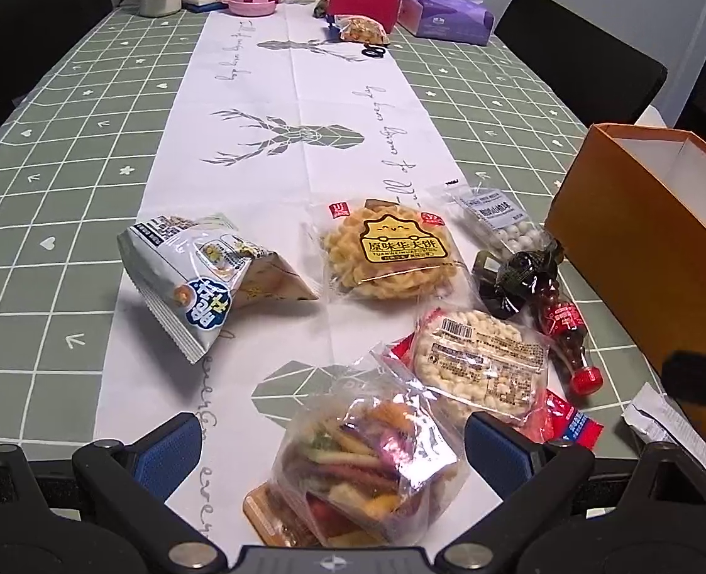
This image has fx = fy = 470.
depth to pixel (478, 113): 0.562 m.
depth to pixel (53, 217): 0.334 m.
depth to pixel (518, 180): 0.465 m.
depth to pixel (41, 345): 0.257 m.
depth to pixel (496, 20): 0.996 m.
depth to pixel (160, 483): 0.105 m.
